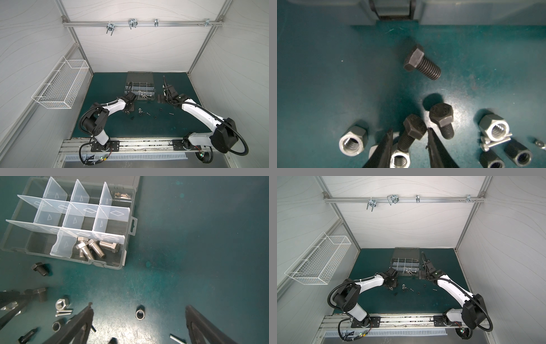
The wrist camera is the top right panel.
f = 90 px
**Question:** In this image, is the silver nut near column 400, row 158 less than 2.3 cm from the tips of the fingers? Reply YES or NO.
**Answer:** NO.

